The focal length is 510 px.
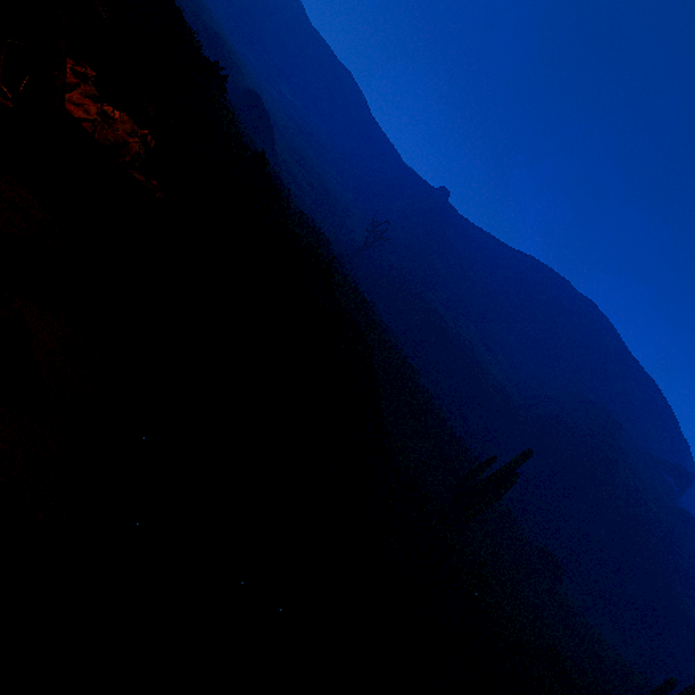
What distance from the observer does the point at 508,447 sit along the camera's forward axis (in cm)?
4945

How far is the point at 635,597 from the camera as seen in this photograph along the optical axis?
132 ft

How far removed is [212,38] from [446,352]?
125ft

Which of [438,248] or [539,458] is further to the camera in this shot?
[438,248]

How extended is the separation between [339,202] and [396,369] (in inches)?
1997

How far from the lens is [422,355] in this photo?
50522 mm

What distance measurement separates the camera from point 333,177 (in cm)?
8046

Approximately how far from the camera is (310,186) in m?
64.7

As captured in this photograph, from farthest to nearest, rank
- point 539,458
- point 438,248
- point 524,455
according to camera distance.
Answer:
point 438,248
point 539,458
point 524,455

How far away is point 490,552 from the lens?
2401 centimetres

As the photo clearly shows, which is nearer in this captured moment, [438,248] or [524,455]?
[524,455]

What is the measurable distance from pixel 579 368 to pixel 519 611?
214 ft

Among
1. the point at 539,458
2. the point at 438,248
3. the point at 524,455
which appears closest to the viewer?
the point at 524,455

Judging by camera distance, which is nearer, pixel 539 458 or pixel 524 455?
pixel 524 455

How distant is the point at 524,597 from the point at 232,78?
5303cm

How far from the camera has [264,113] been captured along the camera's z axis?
48.6 meters

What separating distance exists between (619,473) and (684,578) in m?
11.4

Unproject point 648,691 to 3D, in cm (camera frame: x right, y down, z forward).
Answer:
(1620, 1846, 2530)

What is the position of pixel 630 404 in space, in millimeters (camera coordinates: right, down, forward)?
(43901, 9004, 75914)

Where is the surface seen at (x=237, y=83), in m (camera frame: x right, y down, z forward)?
(-10.90, -26.64, 54.49)

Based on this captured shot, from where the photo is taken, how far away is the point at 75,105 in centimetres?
408

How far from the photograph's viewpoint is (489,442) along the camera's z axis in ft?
154

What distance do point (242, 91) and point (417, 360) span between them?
1188 inches
